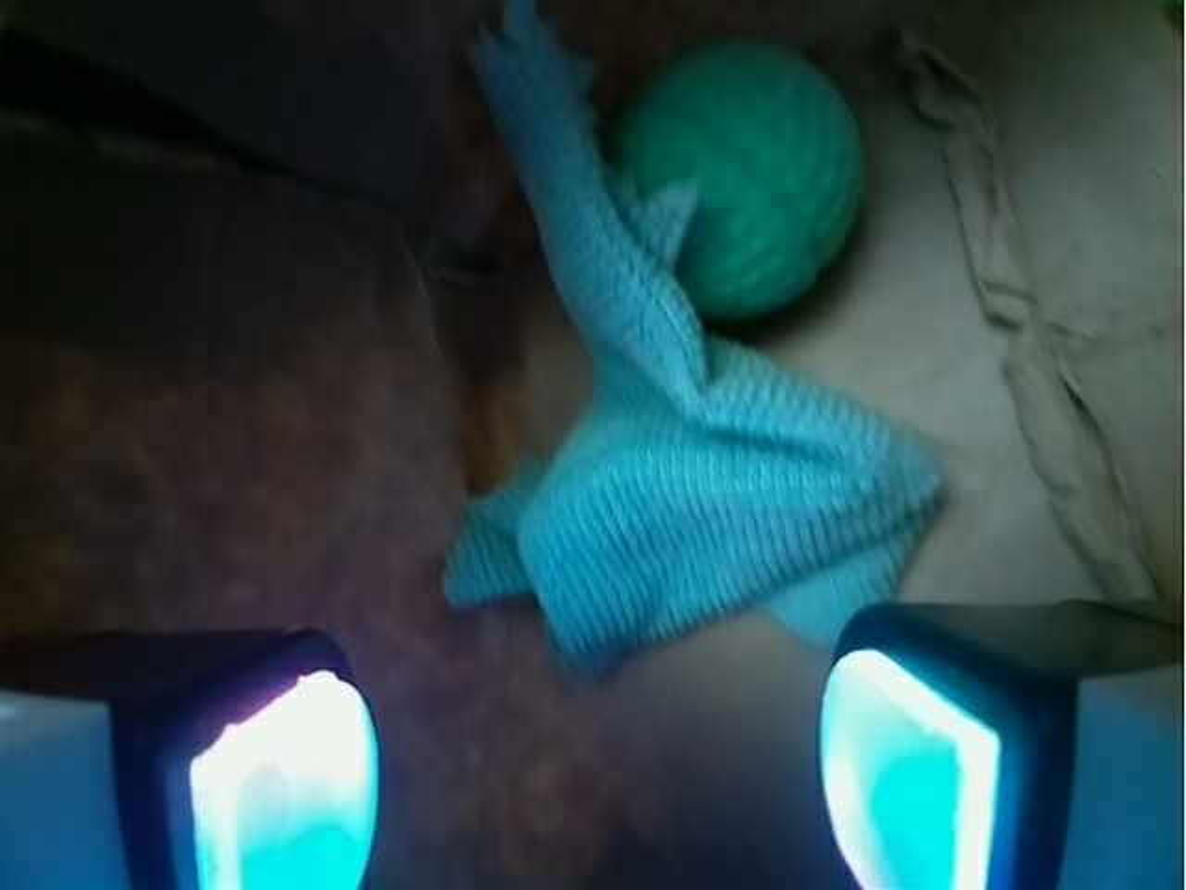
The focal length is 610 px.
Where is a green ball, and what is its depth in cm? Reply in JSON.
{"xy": [745, 171], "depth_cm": 8.6}
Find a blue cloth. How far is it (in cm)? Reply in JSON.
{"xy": [714, 510], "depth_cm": 9.4}
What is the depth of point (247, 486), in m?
0.09
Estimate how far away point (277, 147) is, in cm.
9.3
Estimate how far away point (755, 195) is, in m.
0.09
